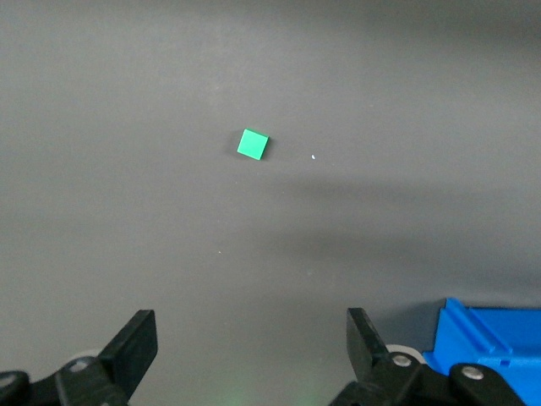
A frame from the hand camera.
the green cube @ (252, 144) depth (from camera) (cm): 48.4
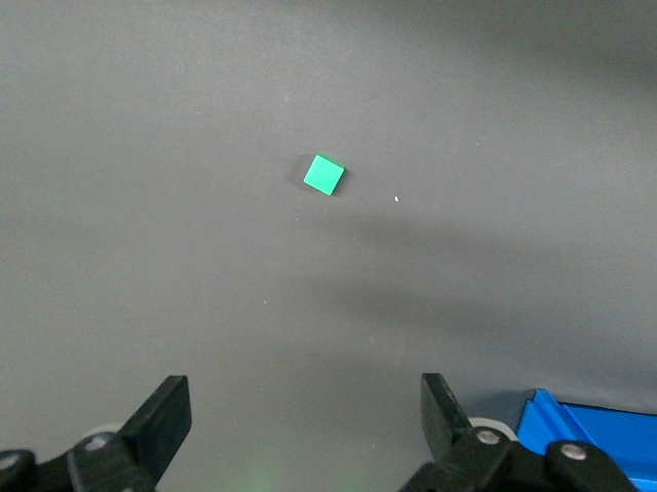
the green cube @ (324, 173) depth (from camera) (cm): 46.6
